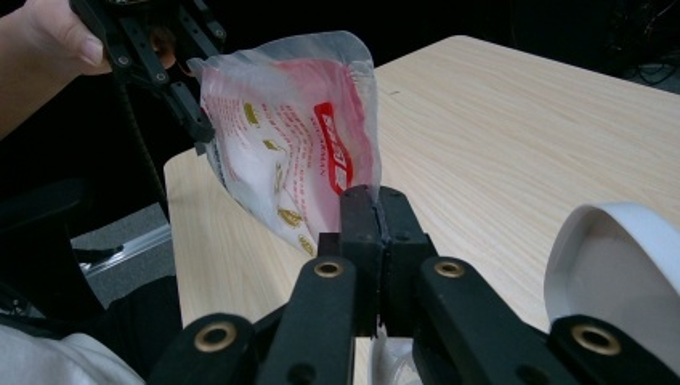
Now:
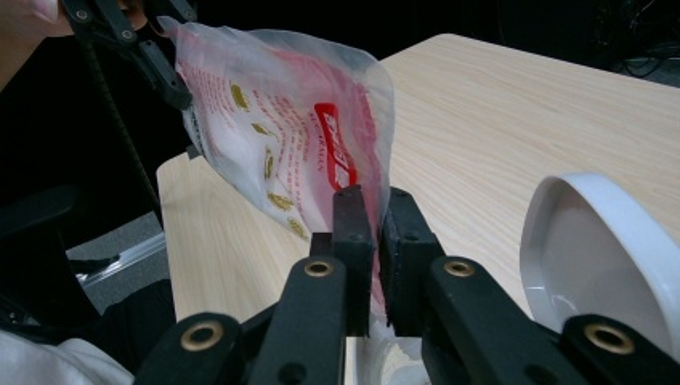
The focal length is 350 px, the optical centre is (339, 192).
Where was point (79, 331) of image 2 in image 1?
[83, 326]
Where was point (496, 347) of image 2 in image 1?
on the gripper
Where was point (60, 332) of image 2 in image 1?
[64, 327]
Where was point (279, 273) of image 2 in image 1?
[287, 277]
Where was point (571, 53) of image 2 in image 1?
[584, 58]
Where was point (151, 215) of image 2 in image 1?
[155, 207]
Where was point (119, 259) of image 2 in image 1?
[123, 249]
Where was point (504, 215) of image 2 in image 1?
[518, 227]
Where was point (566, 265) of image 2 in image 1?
[597, 294]
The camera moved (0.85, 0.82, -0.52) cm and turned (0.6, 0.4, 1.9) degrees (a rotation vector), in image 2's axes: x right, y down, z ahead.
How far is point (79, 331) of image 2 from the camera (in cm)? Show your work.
In image 1: (83, 326)
Lens distortion: small
Without the rotation = (83, 326) rotated by (-0.6, -0.4, -1.9) degrees = (83, 339)
Parallax in y = 339 - 331 = 8 px, too small to triangulate
Depth ≈ 42.3 cm
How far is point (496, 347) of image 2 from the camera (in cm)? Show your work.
In image 1: it moves with the camera, so can't triangulate
Depth ≈ 5.2 cm
